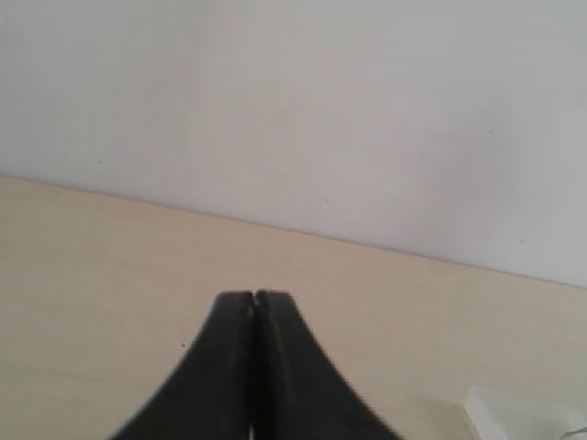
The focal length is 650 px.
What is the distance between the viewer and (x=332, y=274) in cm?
65.8

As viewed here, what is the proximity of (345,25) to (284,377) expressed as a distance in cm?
57.5

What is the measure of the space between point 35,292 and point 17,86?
0.22m

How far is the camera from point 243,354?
9.3cm

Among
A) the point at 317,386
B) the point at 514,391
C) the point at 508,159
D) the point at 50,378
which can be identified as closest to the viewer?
the point at 317,386

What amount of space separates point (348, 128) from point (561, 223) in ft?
0.93

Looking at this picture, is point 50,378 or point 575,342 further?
point 575,342

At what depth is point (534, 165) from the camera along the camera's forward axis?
729mm

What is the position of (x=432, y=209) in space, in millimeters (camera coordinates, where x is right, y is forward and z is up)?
(154, 735, 12)

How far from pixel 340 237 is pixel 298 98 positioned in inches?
6.79

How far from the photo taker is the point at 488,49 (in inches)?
25.82

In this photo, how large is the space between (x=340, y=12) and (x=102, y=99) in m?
0.25

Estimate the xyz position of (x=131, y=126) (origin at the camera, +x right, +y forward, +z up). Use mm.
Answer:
(-162, 638, 94)

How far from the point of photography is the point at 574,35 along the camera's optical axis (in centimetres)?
66.3

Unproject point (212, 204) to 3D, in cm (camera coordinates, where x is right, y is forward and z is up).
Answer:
(-8.7, 69.2, 1.7)

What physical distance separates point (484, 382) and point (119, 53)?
43.6 centimetres

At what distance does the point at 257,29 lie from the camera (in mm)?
610

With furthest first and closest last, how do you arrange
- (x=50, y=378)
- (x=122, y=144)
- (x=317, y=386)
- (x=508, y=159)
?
(x=508, y=159), (x=122, y=144), (x=50, y=378), (x=317, y=386)

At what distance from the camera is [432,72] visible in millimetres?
658

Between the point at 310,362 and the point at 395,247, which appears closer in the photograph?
the point at 310,362

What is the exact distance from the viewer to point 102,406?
1.351 feet

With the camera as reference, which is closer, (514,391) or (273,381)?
(273,381)

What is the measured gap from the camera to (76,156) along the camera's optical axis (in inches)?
25.42
